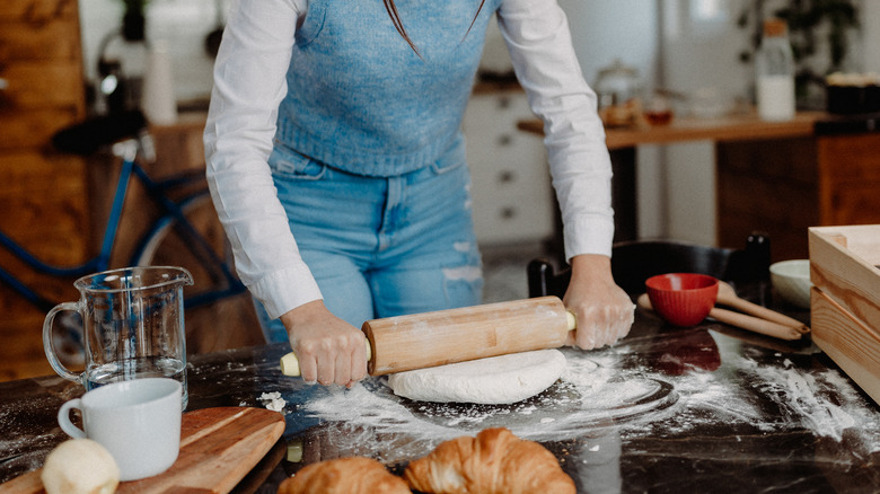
* **length of the flattened dough (m):** 0.21
* **estimated width of the glass pitcher (m):** 0.19
* **breadth of the wooden rolling pin (m):** 0.06
* **the white ceramic mug span across (m):** 0.11
